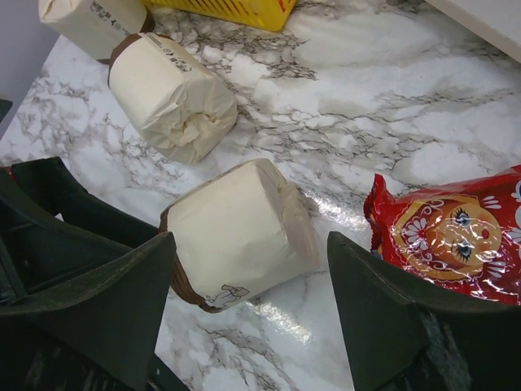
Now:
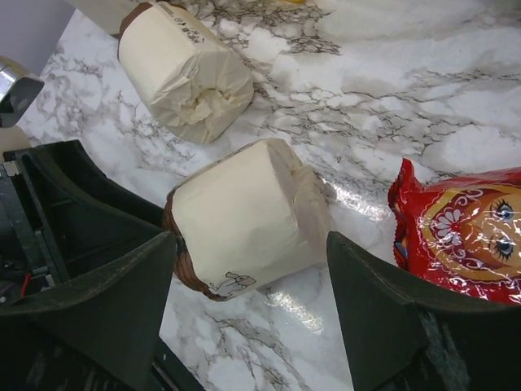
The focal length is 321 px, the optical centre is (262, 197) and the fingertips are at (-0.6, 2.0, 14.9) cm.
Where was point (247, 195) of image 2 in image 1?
[238, 212]
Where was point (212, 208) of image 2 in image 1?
[205, 225]
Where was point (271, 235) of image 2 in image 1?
[262, 248]
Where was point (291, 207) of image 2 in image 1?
[281, 222]
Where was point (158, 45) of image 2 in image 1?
[148, 73]
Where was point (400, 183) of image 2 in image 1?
[374, 196]
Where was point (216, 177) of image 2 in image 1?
[209, 196]
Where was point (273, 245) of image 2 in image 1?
[263, 257]
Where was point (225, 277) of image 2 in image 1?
[220, 289]
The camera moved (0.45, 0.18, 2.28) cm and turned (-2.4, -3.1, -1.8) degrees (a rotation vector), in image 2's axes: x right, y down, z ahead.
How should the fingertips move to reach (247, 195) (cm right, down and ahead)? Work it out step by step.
Match in image 1: (238, 212)
Lens distortion: small
Without the rotation = (238, 212) rotated by (2.4, 3.1, 1.8) degrees = (255, 198)
Shift in x = 255 - 247 = 8 px, too small to triangulate
Depth by eye ≈ 23.1 cm
Right of the camera = (x - centre x) · depth / focal length = (247 - 262) · 23.1 / 321 = -1.1 cm
Down from the camera = (y - centre y) · depth / focal length = (195 - 197) · 23.1 / 321 = -0.1 cm
From the fingertips = (right, down, depth) - fingertips = (-1.1, -0.1, 23.1) - (-0.6, 2.0, 14.9) = (-0.5, -2.1, 8.2) cm
Would closing now pinch that exact spot? no
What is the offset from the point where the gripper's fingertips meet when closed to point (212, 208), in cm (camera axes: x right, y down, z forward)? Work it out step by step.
Match in image 1: (205, 225)
Lens distortion: small
Without the rotation = (205, 225) rotated by (2.4, 3.1, 1.8) degrees = (222, 210)
Shift in x = 222 - 212 = 10 px
Pixels from centre = 222 - 262 = -40 px
Depth = (focal length · move right - pixels from centre · move ahead) / shift = (321 · 0.45 - (-40) · 2.28) / 10 = (144.45 - (-91.2)) / 10 = 235.65 / 10 = 23.6 cm
Right of the camera = (x - centre x) · depth / focal length = (212 - 262) · 23.6 / 321 = -3.7 cm
Down from the camera = (y - centre y) · depth / focal length = (208 - 197) · 23.6 / 321 = 0.8 cm
From the fingertips = (right, down, depth) - fingertips = (-3.7, 0.8, 23.6) - (-0.6, 2.0, 14.9) = (-3.1, -1.2, 8.7) cm
Would closing now pinch that exact spot? no
